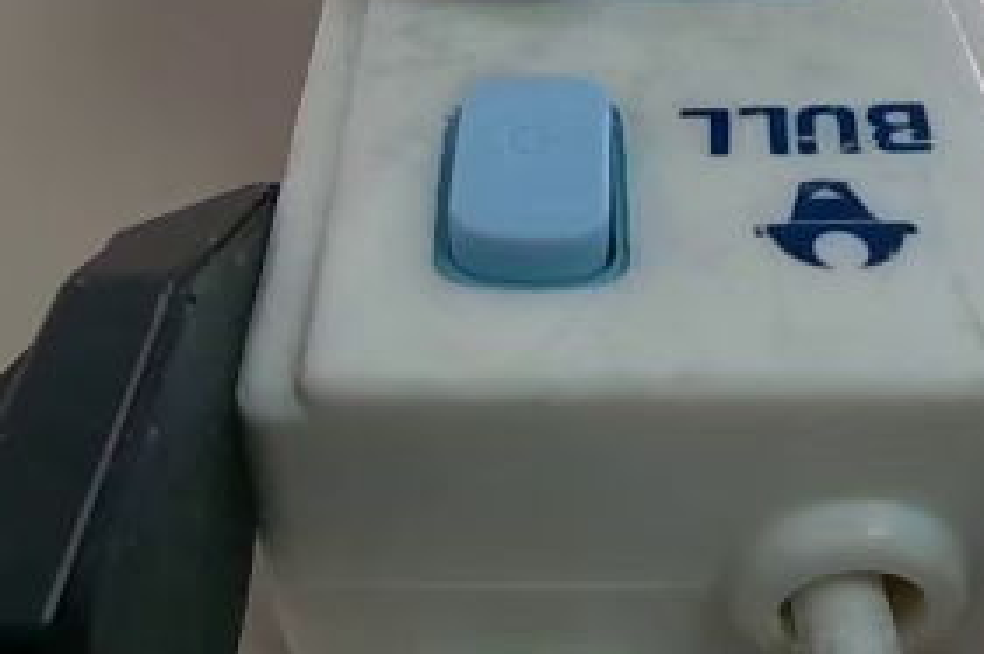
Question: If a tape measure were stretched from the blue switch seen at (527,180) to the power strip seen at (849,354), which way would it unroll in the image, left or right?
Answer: right

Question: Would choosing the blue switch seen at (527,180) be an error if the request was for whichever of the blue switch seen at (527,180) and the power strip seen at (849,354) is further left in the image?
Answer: no

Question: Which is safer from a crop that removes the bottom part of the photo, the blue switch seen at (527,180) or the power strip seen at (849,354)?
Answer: the blue switch

